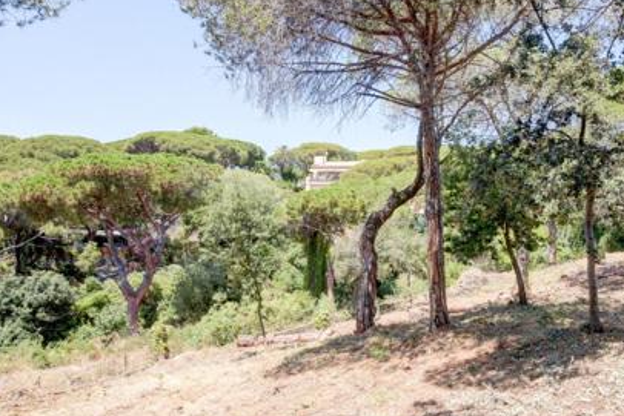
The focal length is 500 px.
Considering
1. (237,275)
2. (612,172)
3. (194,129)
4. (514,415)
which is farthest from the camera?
(194,129)

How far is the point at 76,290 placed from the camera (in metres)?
20.2

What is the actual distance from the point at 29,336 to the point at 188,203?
645 cm

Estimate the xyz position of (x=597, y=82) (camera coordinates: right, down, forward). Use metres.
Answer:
(2.92, -1.30, 4.75)

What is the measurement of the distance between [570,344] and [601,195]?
188cm

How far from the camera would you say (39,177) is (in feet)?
57.6

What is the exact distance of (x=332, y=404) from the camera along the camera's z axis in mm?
5445

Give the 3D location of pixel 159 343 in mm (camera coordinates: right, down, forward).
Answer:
(-3200, 2954, 11329)

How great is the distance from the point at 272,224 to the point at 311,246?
567cm

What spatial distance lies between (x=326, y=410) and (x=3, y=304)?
16.4 metres

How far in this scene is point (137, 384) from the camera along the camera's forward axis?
811 centimetres

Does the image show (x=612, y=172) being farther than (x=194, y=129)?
No

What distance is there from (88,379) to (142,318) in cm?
997

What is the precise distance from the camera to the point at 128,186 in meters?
17.5

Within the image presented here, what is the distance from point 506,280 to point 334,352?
26.3 feet

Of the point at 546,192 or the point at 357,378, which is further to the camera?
the point at 357,378

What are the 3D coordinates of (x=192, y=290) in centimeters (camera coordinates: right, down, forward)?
(-400, 295, 1820)

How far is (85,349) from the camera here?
617 inches

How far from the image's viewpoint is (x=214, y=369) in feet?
27.5

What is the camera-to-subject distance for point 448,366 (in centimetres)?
579

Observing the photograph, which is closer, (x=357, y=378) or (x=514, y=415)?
(x=514, y=415)

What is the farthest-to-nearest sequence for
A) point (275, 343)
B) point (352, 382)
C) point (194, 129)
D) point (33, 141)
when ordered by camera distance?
1. point (194, 129)
2. point (33, 141)
3. point (275, 343)
4. point (352, 382)

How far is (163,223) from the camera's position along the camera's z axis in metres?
18.9
